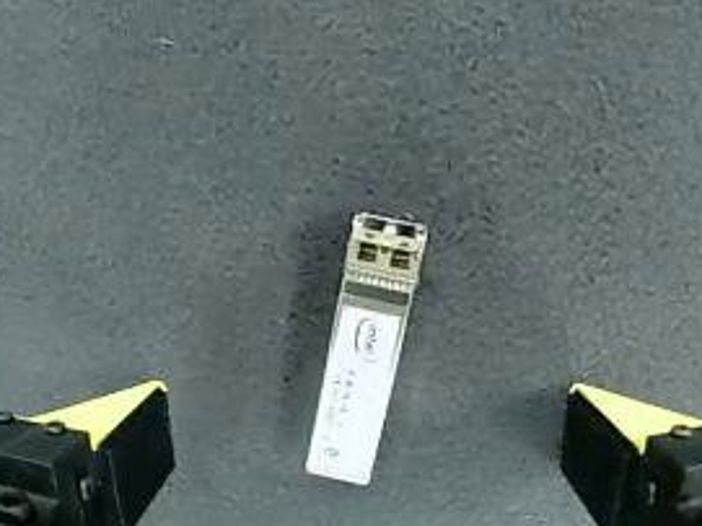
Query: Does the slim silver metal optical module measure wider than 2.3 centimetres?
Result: No
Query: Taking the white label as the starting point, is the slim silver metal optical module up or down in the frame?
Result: up
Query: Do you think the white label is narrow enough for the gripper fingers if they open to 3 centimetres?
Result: Yes
